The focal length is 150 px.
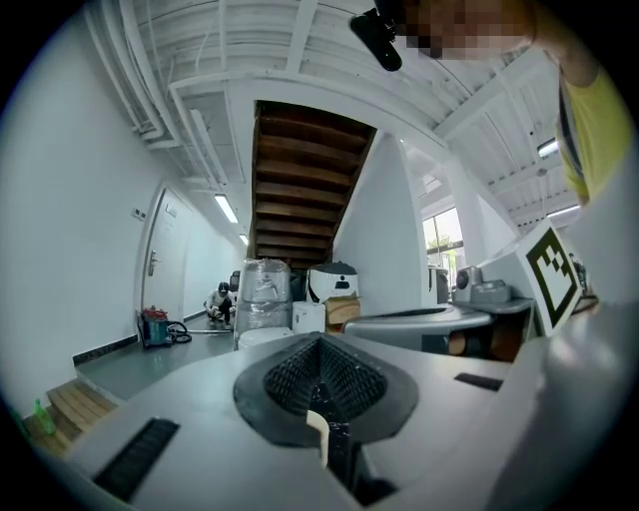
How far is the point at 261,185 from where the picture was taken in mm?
1760

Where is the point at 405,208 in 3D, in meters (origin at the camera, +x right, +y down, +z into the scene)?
(0.767, -0.433, 1.210)

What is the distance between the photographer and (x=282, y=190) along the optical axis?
182.9 cm

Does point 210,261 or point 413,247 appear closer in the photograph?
point 413,247

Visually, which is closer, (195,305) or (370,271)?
(370,271)

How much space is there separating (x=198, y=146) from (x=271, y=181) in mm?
1035

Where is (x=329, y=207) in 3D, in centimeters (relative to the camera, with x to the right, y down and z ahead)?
(14.8, -73.9, 218.7)

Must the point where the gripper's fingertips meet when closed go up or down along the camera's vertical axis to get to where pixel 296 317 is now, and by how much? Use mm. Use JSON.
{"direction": "down", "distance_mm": 516}

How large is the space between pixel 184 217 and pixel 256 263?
6.654ft

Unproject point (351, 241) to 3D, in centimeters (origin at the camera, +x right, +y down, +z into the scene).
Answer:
(46.6, -22.5, 216.6)

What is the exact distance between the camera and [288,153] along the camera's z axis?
4.968ft

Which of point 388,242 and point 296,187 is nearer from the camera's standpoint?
point 388,242

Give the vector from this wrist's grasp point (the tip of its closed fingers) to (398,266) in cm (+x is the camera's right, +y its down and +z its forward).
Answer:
(70.2, 4.2, 115.7)

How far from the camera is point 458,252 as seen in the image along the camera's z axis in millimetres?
4835

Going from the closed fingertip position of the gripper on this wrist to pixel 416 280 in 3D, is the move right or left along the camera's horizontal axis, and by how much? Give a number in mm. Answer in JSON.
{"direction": "right", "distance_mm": 755}

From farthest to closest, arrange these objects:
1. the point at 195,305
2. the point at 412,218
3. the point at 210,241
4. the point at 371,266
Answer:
the point at 210,241 > the point at 195,305 > the point at 371,266 > the point at 412,218

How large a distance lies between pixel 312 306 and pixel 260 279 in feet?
2.126

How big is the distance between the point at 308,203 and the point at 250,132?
1.160m

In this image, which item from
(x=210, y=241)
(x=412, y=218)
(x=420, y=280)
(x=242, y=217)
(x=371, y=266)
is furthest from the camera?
(x=242, y=217)

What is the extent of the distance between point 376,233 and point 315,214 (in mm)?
965

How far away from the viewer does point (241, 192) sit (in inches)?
105.12

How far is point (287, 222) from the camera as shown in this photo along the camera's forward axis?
227.3cm

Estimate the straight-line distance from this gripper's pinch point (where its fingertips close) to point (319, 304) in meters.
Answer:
1.205

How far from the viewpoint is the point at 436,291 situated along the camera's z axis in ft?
4.520

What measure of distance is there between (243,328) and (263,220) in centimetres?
153.2

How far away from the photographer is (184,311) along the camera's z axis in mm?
2217

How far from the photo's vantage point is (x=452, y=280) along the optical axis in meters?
4.988
